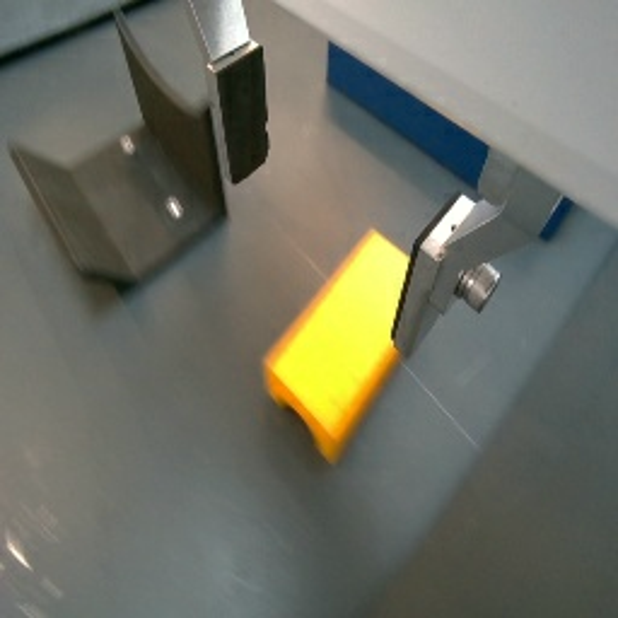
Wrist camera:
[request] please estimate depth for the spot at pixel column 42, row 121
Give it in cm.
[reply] 34.3 centimetres
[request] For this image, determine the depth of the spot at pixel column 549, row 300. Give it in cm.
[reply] 25.7 centimetres
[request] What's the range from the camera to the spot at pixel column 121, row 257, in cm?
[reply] 26.2 centimetres
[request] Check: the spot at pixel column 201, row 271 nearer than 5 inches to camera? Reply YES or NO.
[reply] NO
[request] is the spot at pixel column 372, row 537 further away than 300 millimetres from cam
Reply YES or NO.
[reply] NO
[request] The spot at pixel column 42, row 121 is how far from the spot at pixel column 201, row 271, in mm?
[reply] 214 millimetres
